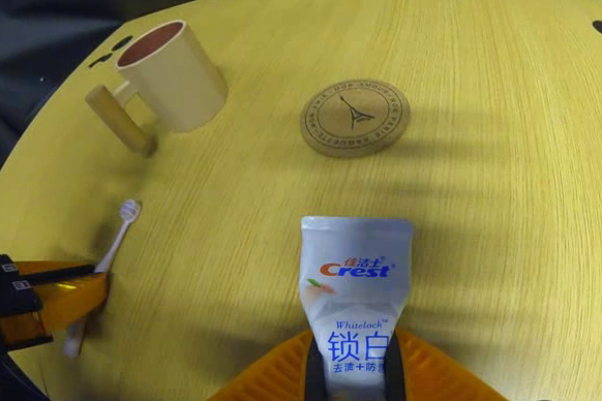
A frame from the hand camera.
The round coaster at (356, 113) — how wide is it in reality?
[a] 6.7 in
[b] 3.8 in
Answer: [b]
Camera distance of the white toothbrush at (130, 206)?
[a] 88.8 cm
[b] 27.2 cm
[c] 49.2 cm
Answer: [b]
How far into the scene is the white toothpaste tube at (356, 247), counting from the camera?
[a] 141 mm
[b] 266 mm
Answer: [a]
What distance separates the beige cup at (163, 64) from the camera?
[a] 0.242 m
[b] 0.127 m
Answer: [a]
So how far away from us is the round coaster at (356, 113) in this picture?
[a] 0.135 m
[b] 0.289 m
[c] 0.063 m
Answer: [b]
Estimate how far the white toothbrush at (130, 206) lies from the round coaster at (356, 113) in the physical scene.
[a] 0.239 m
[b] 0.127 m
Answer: [a]
